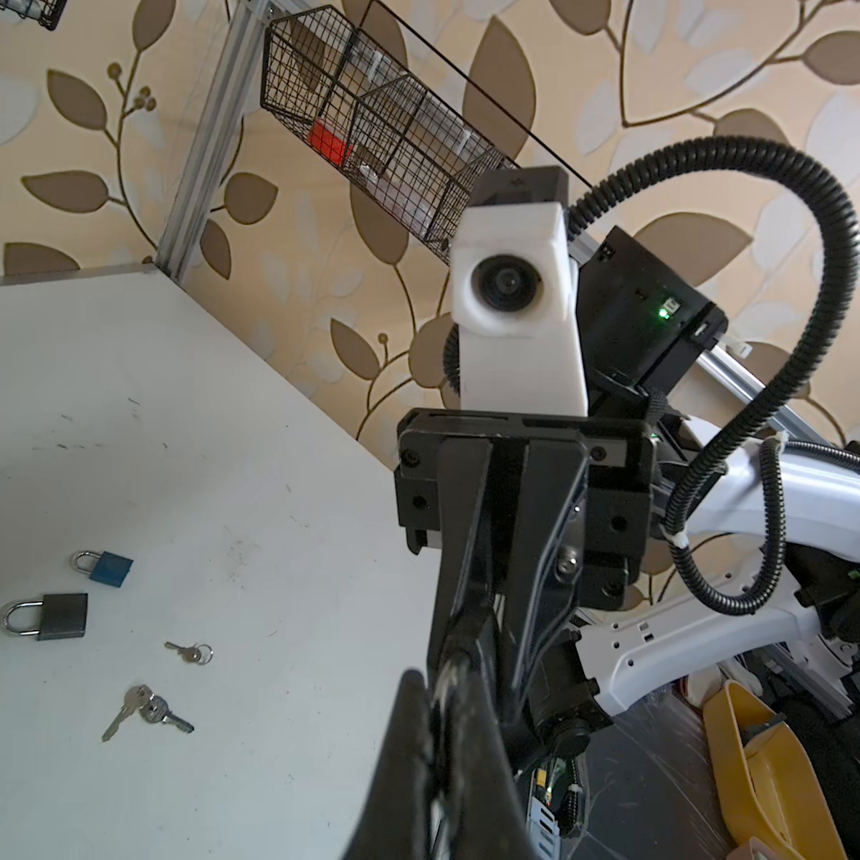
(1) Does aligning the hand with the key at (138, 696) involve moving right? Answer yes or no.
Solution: No
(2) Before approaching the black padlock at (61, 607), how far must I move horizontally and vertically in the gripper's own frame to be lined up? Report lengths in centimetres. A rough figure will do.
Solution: Aligning the claw with the black padlock at (61, 607) in the gripper frame takes 29 cm left and 19 cm down.
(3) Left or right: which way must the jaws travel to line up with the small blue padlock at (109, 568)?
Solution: The small blue padlock at (109, 568)? left.
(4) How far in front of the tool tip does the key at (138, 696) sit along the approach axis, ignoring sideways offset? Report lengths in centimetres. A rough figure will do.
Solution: Around 18 cm to go.
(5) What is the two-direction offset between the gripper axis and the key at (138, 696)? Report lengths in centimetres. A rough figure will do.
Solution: To line the gripper up with the key at (138, 696) in its own frame, it should move 23 cm left and 25 cm down.
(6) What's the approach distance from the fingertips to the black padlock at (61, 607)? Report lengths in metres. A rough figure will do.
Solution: Approx. 0.21 m.
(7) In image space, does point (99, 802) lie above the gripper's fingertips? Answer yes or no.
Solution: No.
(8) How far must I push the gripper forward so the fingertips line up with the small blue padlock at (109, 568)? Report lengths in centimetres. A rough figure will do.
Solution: Estimated 26 cm.
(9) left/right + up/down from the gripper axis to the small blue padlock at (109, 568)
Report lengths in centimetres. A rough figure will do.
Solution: It's 28 cm left and 19 cm down in the gripper's frame.
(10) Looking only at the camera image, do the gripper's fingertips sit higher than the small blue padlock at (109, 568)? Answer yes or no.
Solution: No.
